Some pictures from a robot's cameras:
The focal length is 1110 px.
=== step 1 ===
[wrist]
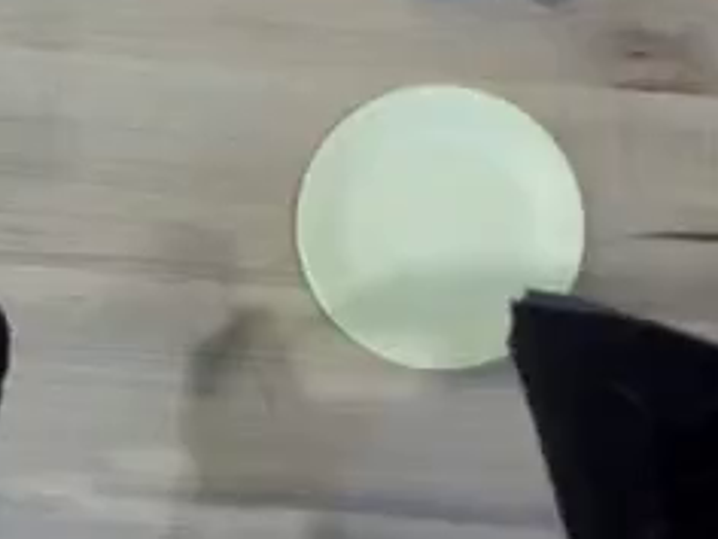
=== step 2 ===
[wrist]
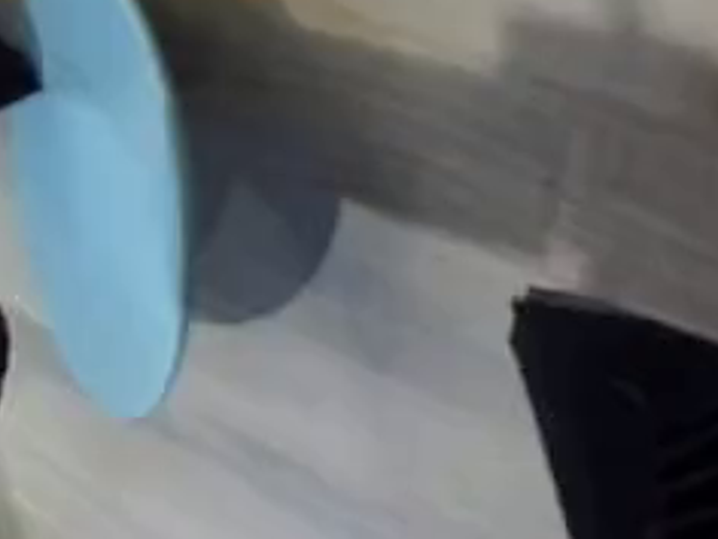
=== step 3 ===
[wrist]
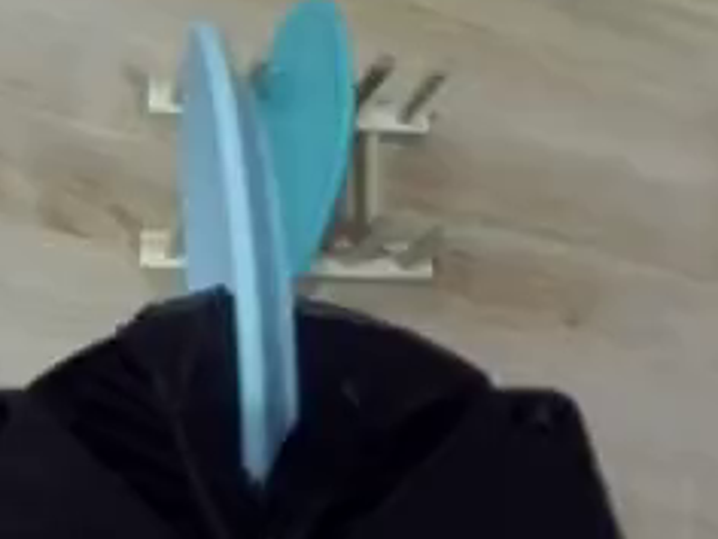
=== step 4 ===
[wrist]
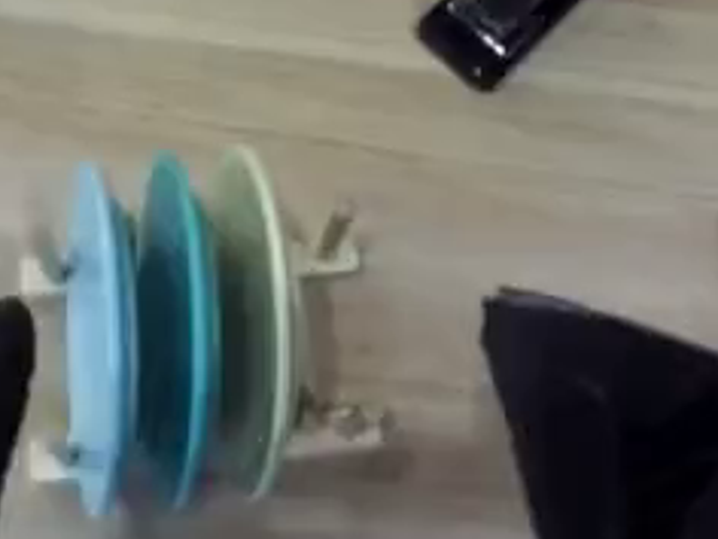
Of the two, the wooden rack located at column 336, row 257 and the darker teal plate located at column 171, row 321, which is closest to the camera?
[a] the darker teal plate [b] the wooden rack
[a]
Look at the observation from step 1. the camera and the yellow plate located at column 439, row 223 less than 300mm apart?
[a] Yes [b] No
[b]
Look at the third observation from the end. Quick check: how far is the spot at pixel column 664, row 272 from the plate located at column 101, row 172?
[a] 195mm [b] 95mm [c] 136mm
[c]
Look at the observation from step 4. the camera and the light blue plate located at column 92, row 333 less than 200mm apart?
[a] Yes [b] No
[b]
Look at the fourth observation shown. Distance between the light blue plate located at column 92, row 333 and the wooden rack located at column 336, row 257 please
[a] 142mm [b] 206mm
[a]
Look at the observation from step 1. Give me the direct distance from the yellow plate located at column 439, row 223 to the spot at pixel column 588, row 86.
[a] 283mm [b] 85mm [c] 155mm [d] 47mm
[b]
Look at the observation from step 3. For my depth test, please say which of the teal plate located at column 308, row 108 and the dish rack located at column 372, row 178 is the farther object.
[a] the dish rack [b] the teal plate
[a]
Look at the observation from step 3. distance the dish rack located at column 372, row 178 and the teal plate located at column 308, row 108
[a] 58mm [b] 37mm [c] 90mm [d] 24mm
[c]
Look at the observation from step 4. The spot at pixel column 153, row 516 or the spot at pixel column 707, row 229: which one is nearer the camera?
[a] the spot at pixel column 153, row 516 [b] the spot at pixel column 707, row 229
[a]
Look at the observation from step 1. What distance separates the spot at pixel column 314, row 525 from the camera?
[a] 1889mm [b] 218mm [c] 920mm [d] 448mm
[d]
